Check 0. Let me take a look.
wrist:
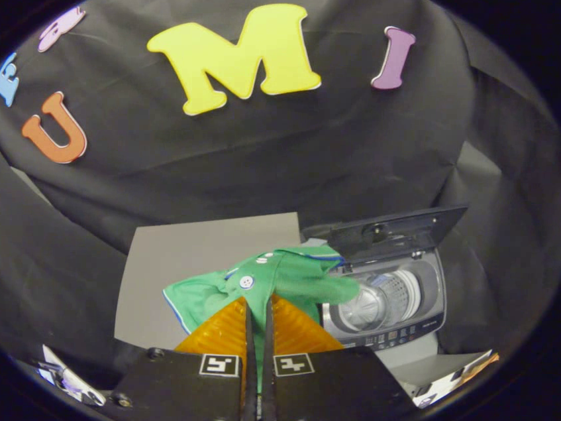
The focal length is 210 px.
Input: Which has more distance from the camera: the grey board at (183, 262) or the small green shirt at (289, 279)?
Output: The grey board
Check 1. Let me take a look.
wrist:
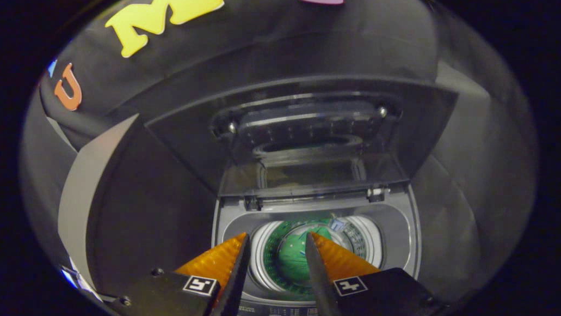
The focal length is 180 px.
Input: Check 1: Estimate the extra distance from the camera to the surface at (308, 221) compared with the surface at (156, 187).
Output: Approx. 8.6 cm
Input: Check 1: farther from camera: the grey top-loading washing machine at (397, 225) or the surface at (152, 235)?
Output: The grey top-loading washing machine at (397, 225)
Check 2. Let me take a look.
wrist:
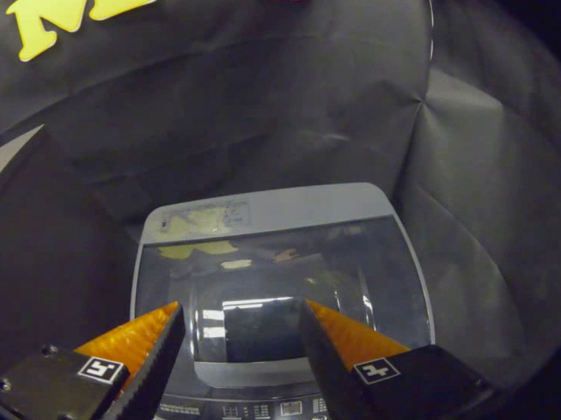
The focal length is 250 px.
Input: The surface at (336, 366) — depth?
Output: Approx. 8.3 cm
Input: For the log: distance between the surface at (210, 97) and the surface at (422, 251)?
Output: Approx. 75.1 cm
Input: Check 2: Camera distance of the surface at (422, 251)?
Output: Approx. 64.0 cm
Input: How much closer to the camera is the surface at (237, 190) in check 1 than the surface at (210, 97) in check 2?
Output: 21.5 cm
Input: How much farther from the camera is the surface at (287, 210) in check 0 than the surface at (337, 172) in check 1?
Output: 75.9 cm
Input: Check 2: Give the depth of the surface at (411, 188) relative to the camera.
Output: Approx. 63.0 cm
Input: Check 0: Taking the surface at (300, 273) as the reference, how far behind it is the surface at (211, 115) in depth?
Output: Approx. 36.0 cm
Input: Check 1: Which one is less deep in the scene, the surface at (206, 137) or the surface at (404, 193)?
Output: The surface at (206, 137)
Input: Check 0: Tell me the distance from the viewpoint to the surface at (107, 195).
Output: Approx. 66.7 cm
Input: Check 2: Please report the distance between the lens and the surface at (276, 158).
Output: Approx. 71.7 cm
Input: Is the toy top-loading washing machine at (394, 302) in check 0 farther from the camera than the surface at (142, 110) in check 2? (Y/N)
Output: Y
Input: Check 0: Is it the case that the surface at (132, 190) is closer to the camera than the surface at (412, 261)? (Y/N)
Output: N
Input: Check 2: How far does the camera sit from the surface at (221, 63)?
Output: Approx. 43.6 cm
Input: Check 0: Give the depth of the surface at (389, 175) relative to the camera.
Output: Approx. 82.1 cm
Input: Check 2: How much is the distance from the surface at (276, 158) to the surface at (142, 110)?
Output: Approx. 40.7 cm
